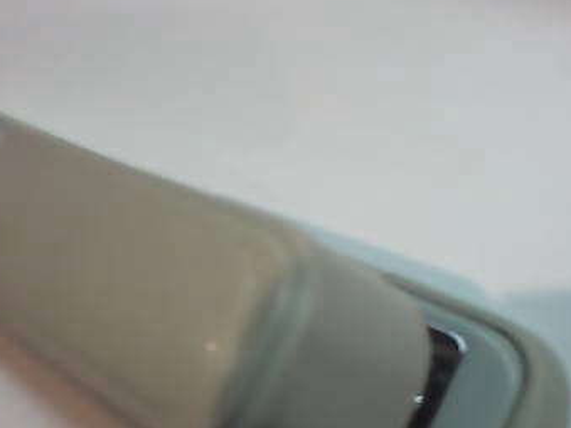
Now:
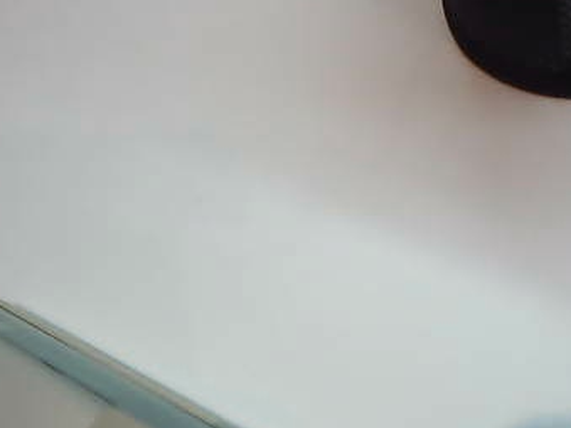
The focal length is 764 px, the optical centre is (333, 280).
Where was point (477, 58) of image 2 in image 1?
out of view
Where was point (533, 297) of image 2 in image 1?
[567, 20]
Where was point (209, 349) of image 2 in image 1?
[193, 127]
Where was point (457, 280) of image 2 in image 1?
[475, 14]
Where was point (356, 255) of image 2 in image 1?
[356, 2]
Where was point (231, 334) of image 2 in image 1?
[217, 108]
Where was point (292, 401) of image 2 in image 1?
[288, 172]
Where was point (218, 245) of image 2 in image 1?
[198, 13]
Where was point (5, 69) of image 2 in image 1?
out of view
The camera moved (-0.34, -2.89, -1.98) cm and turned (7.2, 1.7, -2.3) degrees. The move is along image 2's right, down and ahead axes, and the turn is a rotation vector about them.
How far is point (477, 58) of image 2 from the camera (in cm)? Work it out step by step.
Match in image 1: out of view, so can't triangulate
Estimated depth: about 18.2 cm
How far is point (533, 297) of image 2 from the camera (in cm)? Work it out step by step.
Match in image 1: (567, 20)
Lens distortion: small
With the camera's turn undone = (567, 20) rotated by (-7.2, -1.7, 2.3) degrees = (543, 134)
Shift in y = 134 - 297 = -163 px
Pixels from centre = 134 - 280 = -146 px
Depth = (focal length * move down - pixels from centre * move ahead) / shift = (764 * (-2.89) - (-146) * (-1.98)) / (-163) = (-2207.96 - 289.08) / (-163) = -2497.04 / (-163) = 15.3 cm
